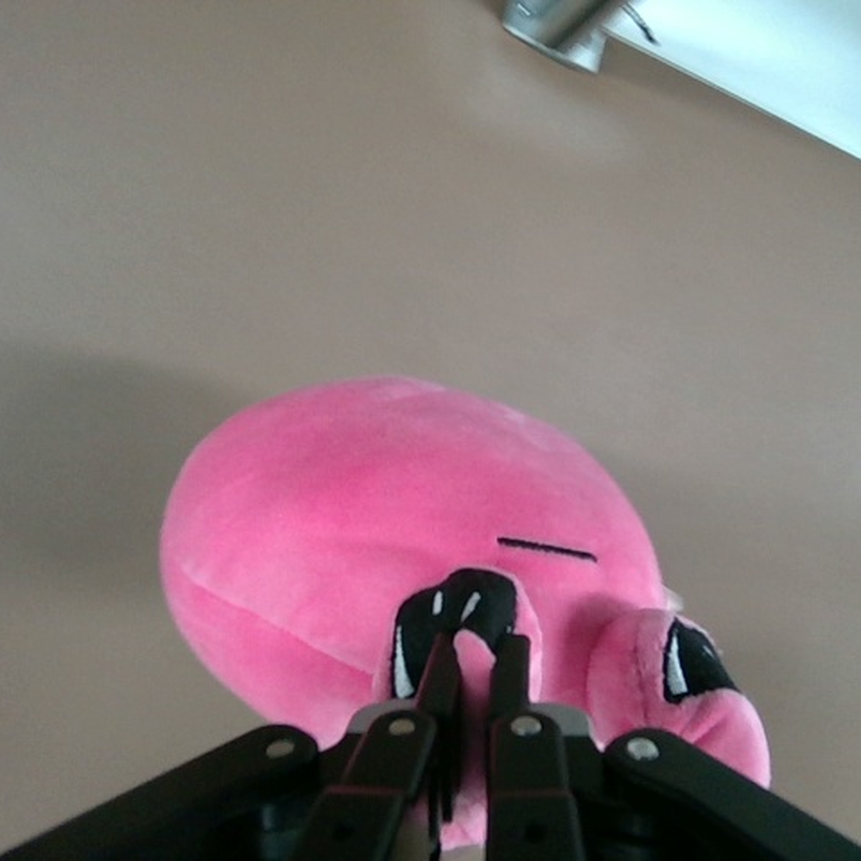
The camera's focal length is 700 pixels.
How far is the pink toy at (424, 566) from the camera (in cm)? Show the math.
True size ~ 14.7 cm
Endpoints: (162, 542), (662, 589)
Apparent size = sqrt((662 - 162)**2 + (589 - 542)**2) = 502 px
Distance from the camera = focal length * true size / apparent size = 700 * 14.7 / 502 = 20.5 cm
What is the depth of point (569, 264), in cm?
58.6
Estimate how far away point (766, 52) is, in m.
0.63
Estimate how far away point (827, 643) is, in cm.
75.3
